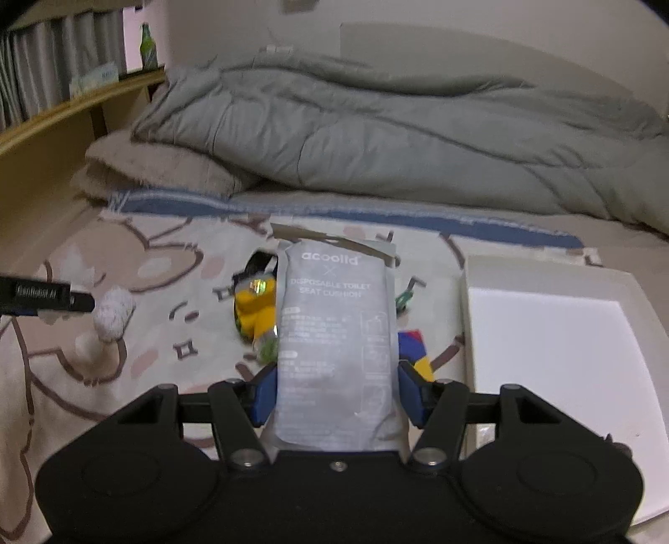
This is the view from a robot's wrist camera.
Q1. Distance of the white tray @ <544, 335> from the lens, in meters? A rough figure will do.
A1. 0.30 m

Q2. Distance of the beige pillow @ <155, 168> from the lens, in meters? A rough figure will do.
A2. 0.52 m

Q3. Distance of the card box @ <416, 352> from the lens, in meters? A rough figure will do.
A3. 0.29 m

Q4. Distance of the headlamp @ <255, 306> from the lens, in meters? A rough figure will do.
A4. 0.30 m

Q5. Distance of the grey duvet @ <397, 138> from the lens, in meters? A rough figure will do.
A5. 0.56 m

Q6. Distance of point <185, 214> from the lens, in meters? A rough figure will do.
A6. 0.51 m

